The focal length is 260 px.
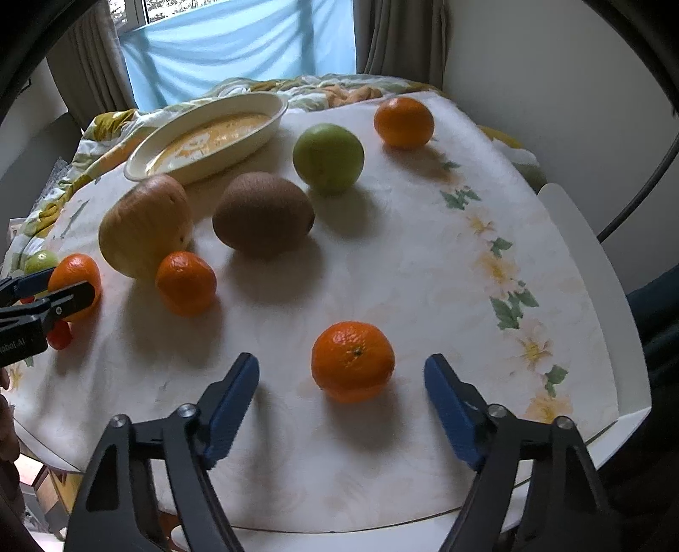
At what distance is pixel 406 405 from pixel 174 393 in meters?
0.124

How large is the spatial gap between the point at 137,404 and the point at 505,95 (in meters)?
1.138

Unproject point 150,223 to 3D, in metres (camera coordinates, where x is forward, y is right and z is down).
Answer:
(0.118, -0.109, -0.039)

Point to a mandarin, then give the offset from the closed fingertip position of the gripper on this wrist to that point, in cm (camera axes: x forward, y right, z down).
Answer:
(352,361), offset (-3.0, 0.4, -0.9)

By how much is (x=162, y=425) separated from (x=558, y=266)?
244 mm

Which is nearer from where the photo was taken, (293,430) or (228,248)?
(293,430)

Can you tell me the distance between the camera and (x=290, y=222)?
0.140 m

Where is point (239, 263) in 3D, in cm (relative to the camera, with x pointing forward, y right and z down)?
(15.8, -6.4, -1.7)

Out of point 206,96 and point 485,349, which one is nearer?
point 485,349

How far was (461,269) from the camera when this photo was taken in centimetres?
15.2

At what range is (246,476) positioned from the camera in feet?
0.314

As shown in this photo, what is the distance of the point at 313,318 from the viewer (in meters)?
0.138

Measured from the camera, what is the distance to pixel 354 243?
6.43 inches

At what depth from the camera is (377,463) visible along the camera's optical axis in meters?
0.099

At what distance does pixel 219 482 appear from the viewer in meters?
0.093

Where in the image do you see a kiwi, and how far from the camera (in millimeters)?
[263, 215], 136 millimeters

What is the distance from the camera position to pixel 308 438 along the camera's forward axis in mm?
107

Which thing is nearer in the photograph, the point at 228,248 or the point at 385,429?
the point at 385,429

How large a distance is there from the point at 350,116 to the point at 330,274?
0.235 meters
